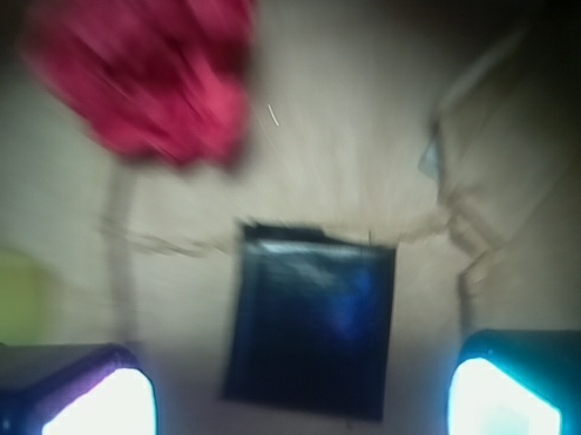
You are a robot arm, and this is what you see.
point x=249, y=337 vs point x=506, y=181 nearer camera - Point x=249, y=337.
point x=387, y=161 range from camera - 121 mm.
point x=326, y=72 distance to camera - 123 mm.
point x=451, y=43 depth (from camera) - 124 mm.
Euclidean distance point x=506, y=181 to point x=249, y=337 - 91 mm.
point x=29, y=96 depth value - 120 mm.
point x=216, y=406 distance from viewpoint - 111 mm.
